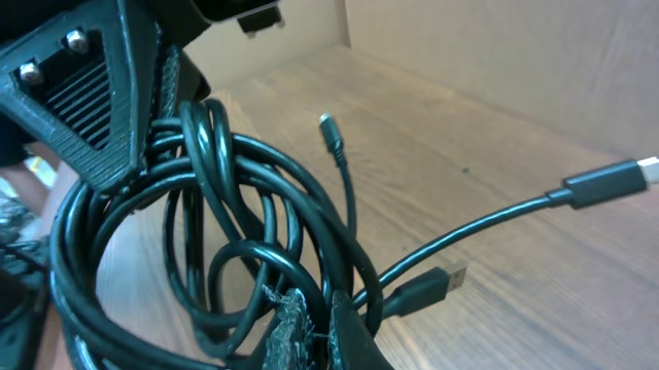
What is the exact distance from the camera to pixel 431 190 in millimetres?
456

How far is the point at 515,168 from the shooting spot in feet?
1.500

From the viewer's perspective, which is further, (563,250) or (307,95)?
(307,95)

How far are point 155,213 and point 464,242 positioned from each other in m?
0.465

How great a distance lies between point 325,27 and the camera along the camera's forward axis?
0.984 metres

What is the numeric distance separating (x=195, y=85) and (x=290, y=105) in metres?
0.613

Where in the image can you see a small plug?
(328,130)

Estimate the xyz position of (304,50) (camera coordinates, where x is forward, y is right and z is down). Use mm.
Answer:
(996, -67, -395)

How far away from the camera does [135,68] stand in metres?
0.117

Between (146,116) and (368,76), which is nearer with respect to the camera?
(146,116)

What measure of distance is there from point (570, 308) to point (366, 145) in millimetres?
361

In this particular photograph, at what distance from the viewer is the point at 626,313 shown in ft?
0.950

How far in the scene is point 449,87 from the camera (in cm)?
67.4

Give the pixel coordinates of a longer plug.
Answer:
(608, 184)

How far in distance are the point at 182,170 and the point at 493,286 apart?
0.328 meters

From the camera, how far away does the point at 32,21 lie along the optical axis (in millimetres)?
126

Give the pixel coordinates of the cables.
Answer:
(247, 236)

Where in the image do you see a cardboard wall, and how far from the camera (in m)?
(515, 51), 0.519 m

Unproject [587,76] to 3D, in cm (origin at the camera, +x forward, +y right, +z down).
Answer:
(44.0, 34.7, -14.1)

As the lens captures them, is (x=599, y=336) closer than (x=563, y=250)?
Yes

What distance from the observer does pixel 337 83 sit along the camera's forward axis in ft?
2.627

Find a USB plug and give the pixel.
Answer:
[443, 278]
